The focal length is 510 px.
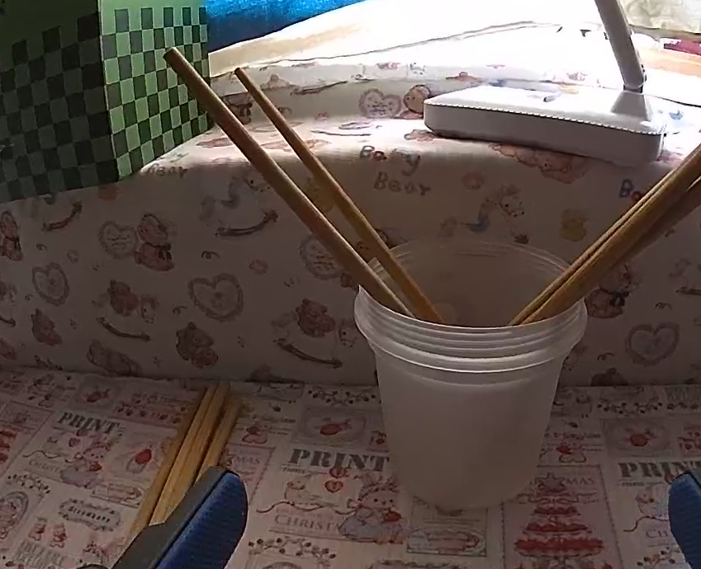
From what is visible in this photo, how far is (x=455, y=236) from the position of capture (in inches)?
10.19

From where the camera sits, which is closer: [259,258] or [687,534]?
[687,534]

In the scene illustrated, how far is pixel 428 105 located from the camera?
26.5 centimetres

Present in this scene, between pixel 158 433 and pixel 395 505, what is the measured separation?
0.15m

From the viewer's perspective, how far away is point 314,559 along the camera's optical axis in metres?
0.20

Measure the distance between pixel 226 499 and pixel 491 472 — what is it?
145 millimetres

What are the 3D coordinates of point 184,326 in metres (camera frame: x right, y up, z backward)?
(-0.107, -0.025, -0.313)

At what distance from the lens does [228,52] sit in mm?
350

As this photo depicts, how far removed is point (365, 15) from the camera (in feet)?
1.05

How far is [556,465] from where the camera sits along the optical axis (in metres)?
0.24

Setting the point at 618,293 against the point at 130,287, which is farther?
the point at 130,287

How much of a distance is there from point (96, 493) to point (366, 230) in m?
0.21

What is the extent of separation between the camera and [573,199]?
0.24m

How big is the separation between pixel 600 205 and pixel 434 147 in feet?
0.30

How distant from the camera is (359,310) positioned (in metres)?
0.21

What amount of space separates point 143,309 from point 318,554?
0.629 feet

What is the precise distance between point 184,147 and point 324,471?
20.7 centimetres

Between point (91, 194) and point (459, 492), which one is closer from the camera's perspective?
point (459, 492)

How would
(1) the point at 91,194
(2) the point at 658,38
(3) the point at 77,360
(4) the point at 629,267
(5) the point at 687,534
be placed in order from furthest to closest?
(3) the point at 77,360, (1) the point at 91,194, (4) the point at 629,267, (2) the point at 658,38, (5) the point at 687,534

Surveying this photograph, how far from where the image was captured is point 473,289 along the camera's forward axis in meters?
0.25

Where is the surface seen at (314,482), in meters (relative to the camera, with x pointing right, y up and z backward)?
(-0.021, -0.099, -0.244)

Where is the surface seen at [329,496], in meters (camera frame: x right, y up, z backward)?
(-0.013, -0.103, -0.234)

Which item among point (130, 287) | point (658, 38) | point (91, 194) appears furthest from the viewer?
point (130, 287)
